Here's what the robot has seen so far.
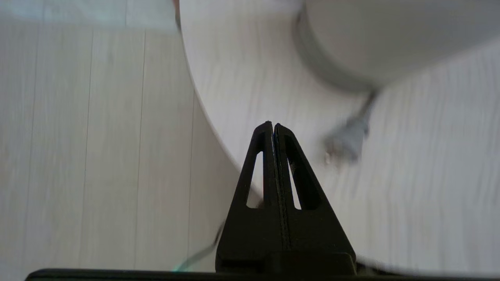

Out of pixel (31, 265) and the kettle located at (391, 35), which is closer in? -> The kettle located at (391, 35)
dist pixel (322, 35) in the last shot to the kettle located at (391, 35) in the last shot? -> ~0.059 meters
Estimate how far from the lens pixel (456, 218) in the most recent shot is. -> ~0.283 meters
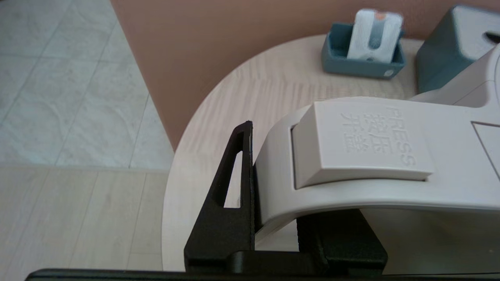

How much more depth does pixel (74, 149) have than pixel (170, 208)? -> ~0.835 meters
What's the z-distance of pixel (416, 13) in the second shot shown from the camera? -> ~0.424 meters
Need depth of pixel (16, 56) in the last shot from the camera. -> ~1.343 meters
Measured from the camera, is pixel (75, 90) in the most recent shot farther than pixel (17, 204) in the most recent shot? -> Yep
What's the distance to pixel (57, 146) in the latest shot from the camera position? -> ~1.121 meters
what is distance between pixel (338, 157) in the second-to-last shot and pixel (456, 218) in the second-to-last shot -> ~0.159 meters
